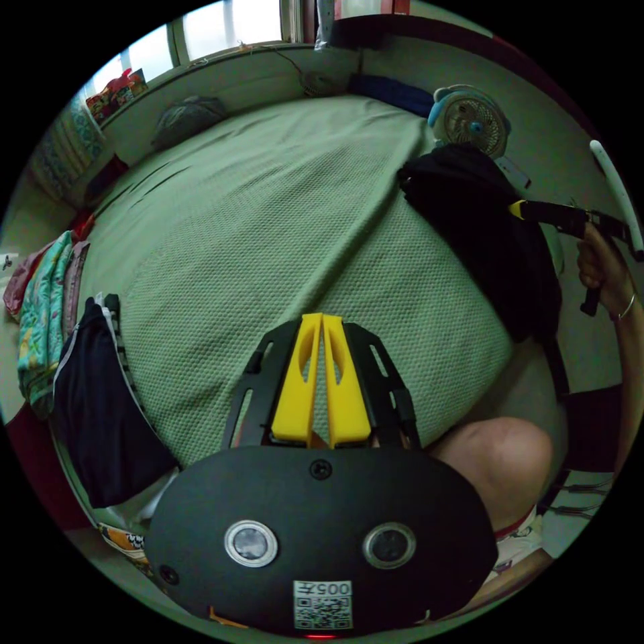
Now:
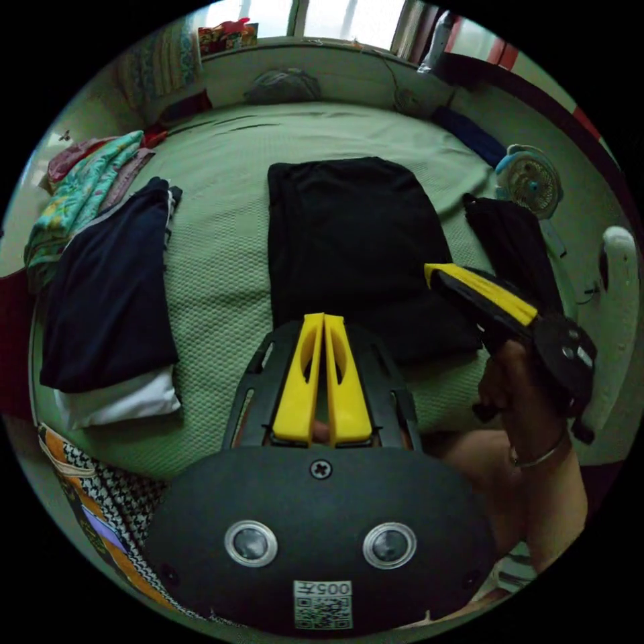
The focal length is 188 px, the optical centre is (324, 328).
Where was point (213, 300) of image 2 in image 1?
[181, 406]
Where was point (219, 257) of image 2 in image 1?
[169, 364]
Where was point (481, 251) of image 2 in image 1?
[436, 235]
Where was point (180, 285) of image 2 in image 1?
[152, 398]
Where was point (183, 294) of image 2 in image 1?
[157, 406]
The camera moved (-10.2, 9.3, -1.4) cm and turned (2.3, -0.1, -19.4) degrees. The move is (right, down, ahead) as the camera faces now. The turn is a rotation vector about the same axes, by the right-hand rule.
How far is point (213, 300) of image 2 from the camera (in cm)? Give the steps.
Match in image 1: (181, 406)
Lens distortion: too large to triangulate
Depth by eye ~ 25.0 cm
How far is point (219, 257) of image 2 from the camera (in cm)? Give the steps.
Match in image 1: (169, 364)
Lens distortion: too large to triangulate
Depth by eye ~ 26.4 cm
